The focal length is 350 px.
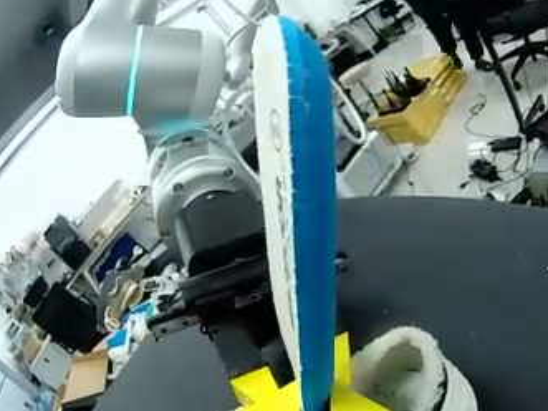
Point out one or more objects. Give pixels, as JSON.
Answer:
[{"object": "blue insole", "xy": [290, 183]}]

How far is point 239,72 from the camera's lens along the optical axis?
130.7 cm

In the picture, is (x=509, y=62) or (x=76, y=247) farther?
(x=76, y=247)

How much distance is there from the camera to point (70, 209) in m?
4.03

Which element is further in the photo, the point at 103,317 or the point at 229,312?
the point at 103,317

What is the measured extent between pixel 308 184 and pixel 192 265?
16.1cm

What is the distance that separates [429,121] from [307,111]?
2.26 m

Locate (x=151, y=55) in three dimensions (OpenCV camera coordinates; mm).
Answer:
(-113, -138, 285)

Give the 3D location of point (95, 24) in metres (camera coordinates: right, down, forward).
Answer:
(-0.173, -0.177, 0.271)

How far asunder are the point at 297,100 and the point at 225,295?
0.15m

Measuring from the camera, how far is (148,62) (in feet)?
0.94

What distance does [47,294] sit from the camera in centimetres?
281.5

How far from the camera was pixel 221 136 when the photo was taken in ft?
1.12

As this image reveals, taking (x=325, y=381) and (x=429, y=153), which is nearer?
(x=325, y=381)

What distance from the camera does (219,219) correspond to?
239 millimetres

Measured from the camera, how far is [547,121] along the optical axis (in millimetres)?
830

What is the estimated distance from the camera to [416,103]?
199.9 cm

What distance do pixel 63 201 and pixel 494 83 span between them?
4761 mm
